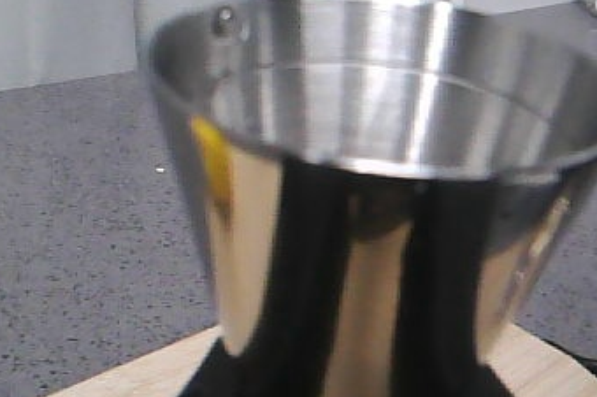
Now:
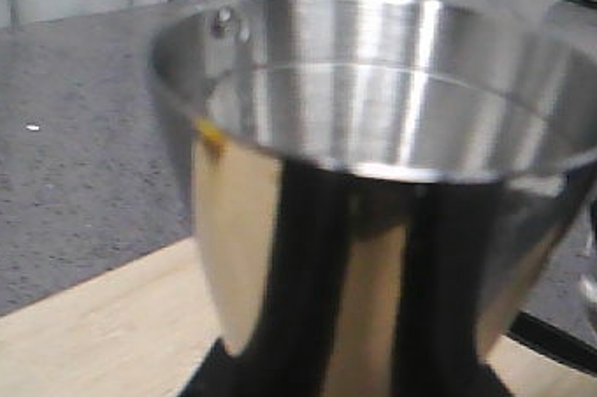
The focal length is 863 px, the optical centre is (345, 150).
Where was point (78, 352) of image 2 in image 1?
hidden
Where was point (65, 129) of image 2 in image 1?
hidden
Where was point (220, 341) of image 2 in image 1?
on the gripper
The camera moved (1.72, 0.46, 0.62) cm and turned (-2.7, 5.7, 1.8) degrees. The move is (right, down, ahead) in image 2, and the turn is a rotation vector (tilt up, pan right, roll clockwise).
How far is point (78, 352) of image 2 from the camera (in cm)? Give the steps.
Match in image 1: hidden, so can't triangulate
Estimated depth ≈ 29.3 cm
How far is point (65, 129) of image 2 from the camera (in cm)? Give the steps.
Match in image 1: hidden, so can't triangulate
Estimated depth ≈ 49.2 cm
